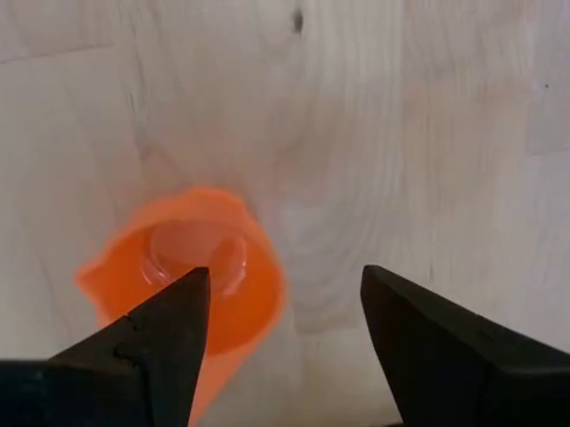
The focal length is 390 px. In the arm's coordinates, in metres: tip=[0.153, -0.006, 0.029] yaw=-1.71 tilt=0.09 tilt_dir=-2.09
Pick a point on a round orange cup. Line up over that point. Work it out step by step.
Round orange cup: pixel (244, 311)
Where the gripper would land: (269, 222)
Error right in the image ≈ -0.012 m
Error up in the image ≈ -0.025 m
Image right, in the arm's axes = (cos(yaw), sin(yaw)) = (cos(-1.71), sin(-1.71)) = (-0.139, -0.990)
Image up, in the arm's axes = (-sin(yaw), cos(yaw)) = (0.990, -0.139)
Move = error right · image right + error up · image up = -0.012 · (-0.139, -0.990) + (-0.025) · (0.990, -0.139) = (-0.023, 0.015) m
New position = tip + move = (0.153, -0.006) + (-0.023, 0.015) = (0.130, 0.009) m
Length of the move = √((-0.023)² + 0.015²) = 0.027 m
Lined up to begin with (within 0.02 m)? 0.027 ≥ 0.02, so no
